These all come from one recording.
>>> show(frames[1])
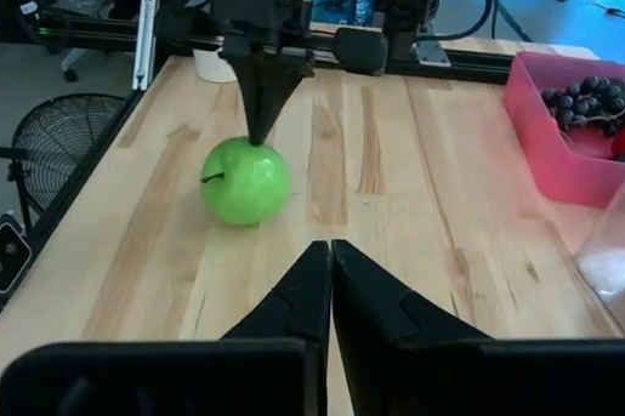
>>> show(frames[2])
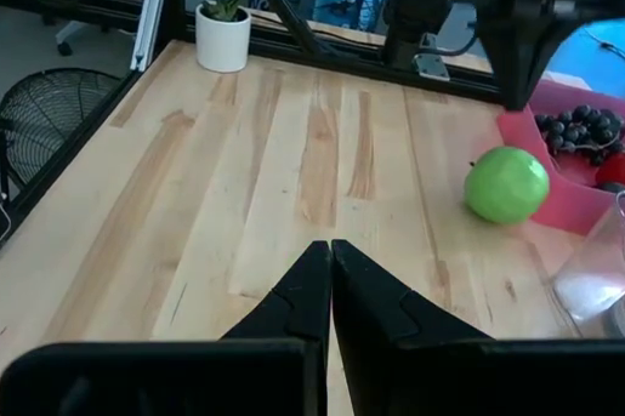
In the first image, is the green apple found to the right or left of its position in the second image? left
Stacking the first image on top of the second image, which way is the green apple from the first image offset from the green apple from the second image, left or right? left
